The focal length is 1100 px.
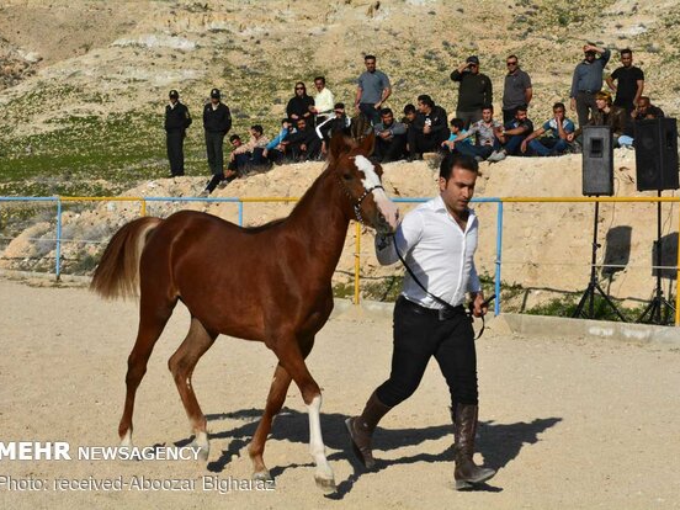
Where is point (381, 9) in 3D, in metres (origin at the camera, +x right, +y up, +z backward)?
(2.50, 14.89, -66.66)

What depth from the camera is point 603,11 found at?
62.8 metres

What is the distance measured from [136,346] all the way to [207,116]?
14102mm

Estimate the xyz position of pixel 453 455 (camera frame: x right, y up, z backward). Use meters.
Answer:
(0.81, -1.43, -7.86)

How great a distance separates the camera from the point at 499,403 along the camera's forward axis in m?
9.85

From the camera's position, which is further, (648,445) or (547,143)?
(547,143)

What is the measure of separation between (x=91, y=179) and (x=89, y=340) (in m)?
23.4

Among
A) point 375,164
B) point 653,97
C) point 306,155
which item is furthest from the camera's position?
point 653,97

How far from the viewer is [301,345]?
23.8ft

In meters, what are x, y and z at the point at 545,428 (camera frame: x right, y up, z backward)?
(1.64, -1.38, -8.78)

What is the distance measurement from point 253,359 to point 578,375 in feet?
11.7

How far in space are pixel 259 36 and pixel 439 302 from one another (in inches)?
2455

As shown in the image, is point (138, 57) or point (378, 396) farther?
point (138, 57)

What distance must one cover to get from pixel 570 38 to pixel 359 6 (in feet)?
51.3

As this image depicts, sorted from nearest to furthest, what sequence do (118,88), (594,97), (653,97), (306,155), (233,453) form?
(233,453) → (594,97) → (306,155) → (653,97) → (118,88)

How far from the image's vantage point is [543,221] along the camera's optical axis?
54.2 ft

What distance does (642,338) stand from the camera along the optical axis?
13.1 metres

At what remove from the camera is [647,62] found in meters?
49.7

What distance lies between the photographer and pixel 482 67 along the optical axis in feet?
181

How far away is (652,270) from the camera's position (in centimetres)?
1482

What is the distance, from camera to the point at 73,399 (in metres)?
9.82

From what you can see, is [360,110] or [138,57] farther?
[138,57]

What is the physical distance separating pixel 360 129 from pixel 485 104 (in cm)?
1118
